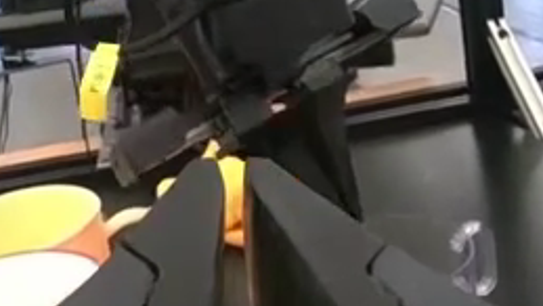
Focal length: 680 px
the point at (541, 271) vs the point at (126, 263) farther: The point at (541, 271)
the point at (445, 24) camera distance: 93 cm
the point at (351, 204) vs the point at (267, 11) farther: The point at (351, 204)
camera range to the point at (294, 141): 35 cm
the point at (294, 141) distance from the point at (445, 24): 64 cm
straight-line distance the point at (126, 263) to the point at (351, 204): 30 cm
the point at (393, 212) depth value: 59 cm
